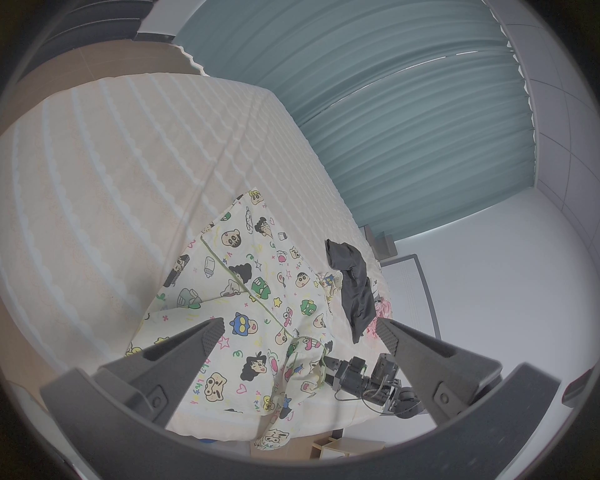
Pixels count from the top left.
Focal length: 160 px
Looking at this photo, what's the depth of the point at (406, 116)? The camera's distance to the point at (406, 116) comes out to 968 millimeters.
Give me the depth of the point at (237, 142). The point at (237, 142) is at a depth of 432 millimeters.
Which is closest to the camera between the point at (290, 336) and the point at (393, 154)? The nearer to the camera, of the point at (290, 336) and the point at (393, 154), is the point at (290, 336).
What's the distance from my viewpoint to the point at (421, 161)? By my estimate, the point at (421, 161) is 1186 millimeters from the camera.
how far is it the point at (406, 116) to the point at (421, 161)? The straight-line distance between the point at (406, 116) and the point at (421, 161) is 439 millimeters.
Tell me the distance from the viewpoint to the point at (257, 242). Along the camera's viewing axis, the point at (257, 242) is 379 millimeters out.
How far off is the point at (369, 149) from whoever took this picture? From the viewpoint of this photo, the point at (369, 149) is 1243 millimeters away.
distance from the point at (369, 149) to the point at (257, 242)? The direct distance between the point at (369, 149) and the point at (257, 242) works out to 1379 millimeters.
